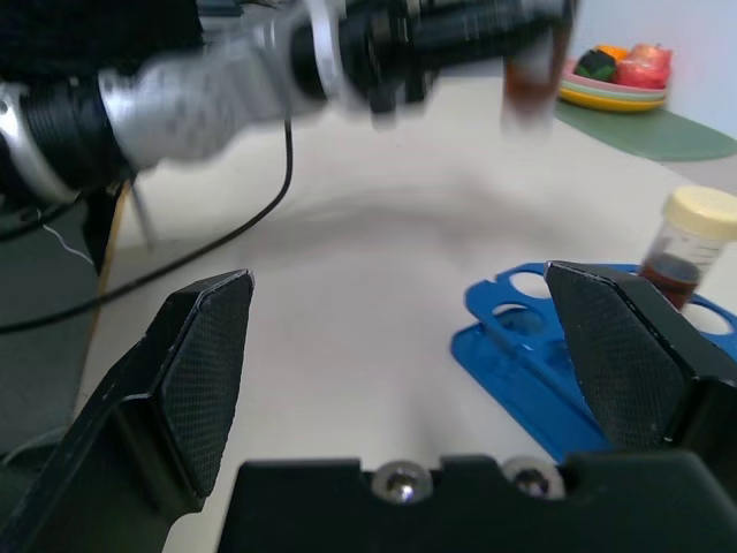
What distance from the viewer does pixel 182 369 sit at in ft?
0.221

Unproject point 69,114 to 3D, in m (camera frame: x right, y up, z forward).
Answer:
(-0.154, 0.084, 0.237)

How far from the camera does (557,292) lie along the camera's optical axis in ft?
0.337

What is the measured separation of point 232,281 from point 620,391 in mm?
74

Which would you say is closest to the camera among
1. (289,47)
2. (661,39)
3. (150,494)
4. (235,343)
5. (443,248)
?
(150,494)

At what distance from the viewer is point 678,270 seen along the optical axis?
21.5 cm

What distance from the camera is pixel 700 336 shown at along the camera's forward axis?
68 mm

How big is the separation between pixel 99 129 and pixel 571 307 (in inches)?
9.83

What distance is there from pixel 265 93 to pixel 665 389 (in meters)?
0.243

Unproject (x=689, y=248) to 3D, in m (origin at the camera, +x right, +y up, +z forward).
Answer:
(0.150, 0.012, 0.209)

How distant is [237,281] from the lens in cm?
9.6

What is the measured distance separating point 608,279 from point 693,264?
0.167 meters

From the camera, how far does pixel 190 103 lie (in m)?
0.246

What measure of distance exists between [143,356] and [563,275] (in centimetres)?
8.3

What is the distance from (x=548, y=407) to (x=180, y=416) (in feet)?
0.644

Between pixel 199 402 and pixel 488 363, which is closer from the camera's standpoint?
pixel 199 402

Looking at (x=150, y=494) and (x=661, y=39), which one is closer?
(x=150, y=494)

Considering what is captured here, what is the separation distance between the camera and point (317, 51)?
23.4cm

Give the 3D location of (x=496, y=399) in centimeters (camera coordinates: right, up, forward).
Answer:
(7.4, -6.9, 25.3)

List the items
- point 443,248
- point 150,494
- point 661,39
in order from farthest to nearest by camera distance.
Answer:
point 661,39 > point 443,248 > point 150,494

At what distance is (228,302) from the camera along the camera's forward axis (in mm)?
90

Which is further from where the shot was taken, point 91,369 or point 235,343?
point 91,369

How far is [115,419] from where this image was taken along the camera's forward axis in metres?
0.059
